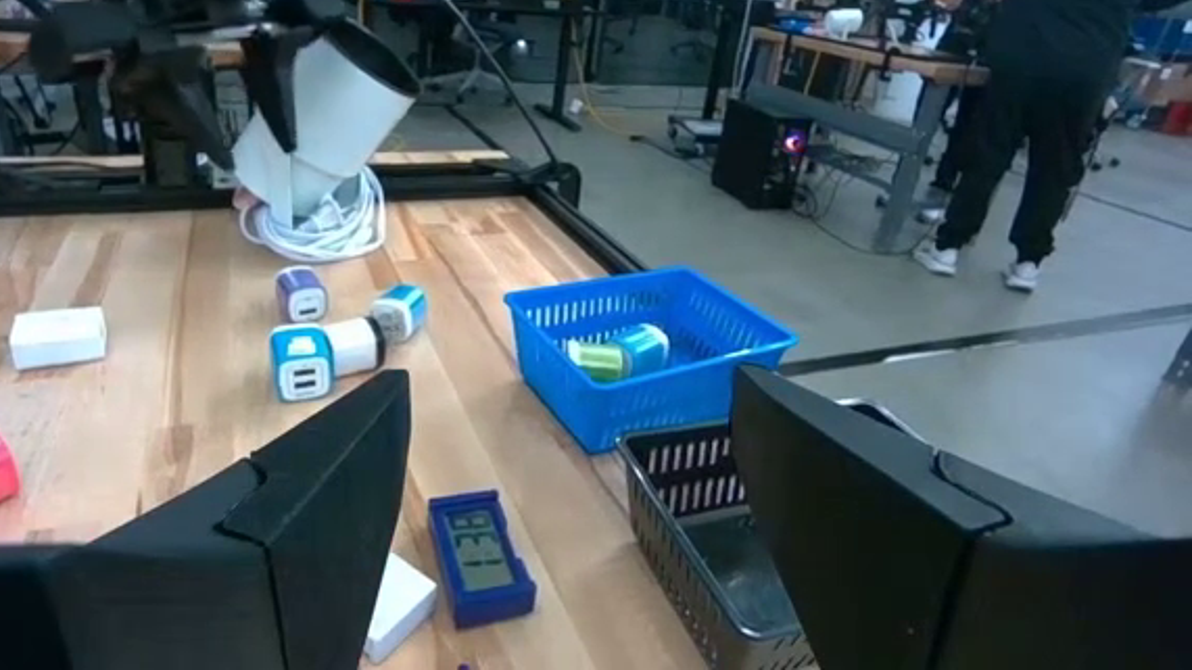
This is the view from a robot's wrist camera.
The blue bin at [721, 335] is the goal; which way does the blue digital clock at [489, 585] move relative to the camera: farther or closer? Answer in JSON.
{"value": "farther"}

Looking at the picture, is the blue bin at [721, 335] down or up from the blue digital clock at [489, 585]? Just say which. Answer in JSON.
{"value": "up"}

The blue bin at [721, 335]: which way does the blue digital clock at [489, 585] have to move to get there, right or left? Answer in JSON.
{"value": "right"}

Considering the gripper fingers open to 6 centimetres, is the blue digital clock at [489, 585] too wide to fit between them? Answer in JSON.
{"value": false}

